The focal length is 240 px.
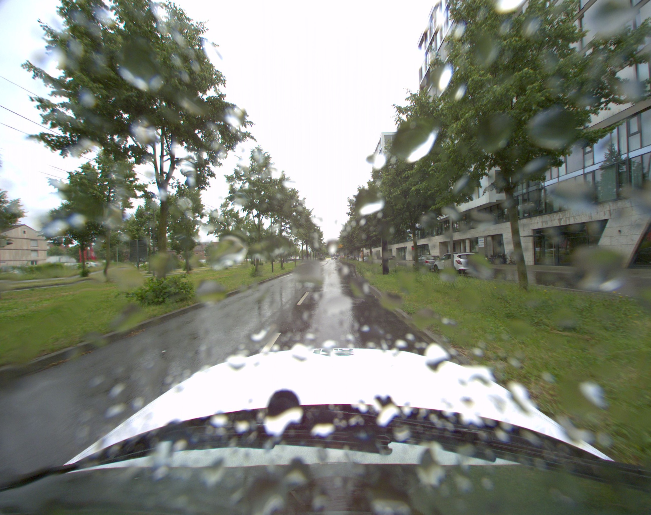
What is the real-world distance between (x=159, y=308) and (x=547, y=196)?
29.9 metres

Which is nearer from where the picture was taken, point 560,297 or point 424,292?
point 560,297

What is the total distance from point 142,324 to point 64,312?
317cm

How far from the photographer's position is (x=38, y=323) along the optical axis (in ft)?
17.2

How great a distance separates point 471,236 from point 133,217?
49.1 metres

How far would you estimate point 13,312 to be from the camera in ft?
22.7

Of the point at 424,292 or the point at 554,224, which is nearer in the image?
the point at 424,292

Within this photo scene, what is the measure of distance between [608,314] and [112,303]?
12.9 m

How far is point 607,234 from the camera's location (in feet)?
55.7

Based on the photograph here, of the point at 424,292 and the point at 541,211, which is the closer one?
the point at 424,292

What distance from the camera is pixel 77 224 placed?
87.1ft

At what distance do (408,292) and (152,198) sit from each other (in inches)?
381

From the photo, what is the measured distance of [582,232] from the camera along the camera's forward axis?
22978mm

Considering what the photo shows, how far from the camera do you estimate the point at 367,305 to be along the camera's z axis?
7.29m

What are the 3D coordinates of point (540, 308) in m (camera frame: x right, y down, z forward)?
(4.21, 1.04, 4.87)

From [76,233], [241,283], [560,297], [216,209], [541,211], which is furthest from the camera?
[216,209]

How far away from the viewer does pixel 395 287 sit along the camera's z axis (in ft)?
33.1

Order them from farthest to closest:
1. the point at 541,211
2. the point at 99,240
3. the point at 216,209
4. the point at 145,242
the point at 216,209 > the point at 145,242 > the point at 99,240 > the point at 541,211

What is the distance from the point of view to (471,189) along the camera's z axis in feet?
27.8

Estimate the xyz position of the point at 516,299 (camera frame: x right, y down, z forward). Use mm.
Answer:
(4365, 1005, 5696)

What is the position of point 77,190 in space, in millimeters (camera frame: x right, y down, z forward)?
(-16598, -4230, 16022)

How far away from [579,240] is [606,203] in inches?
297

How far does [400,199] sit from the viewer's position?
16835 millimetres
